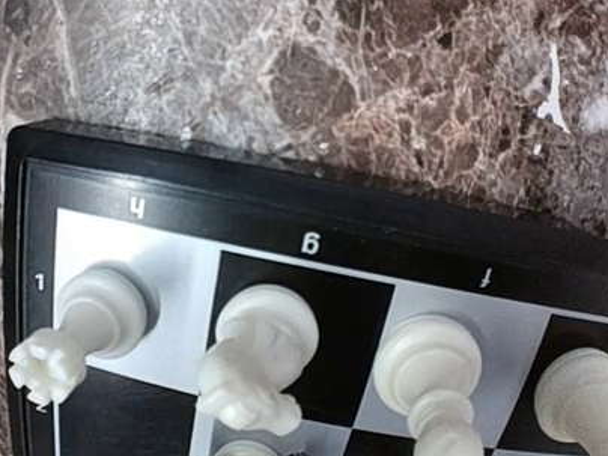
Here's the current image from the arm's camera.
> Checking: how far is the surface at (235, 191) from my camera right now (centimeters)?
about 8.8 centimeters
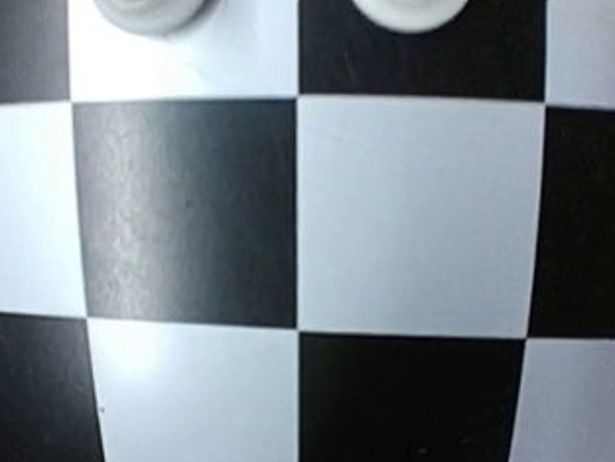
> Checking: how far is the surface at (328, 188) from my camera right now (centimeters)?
about 8.7 centimeters
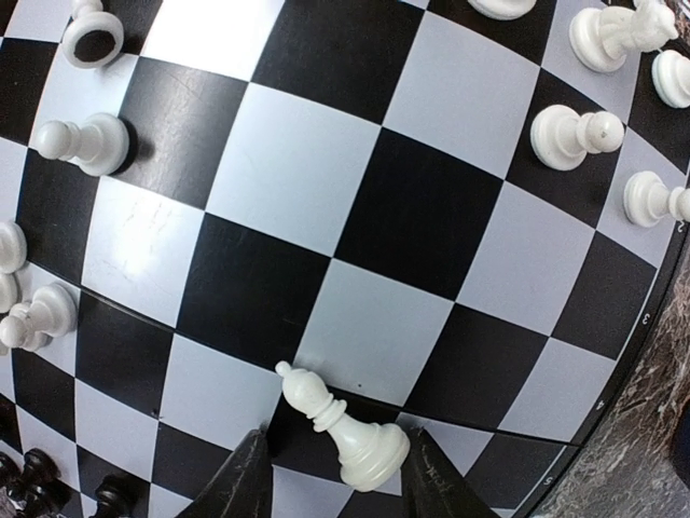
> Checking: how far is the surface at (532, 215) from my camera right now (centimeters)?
about 8.1 centimeters
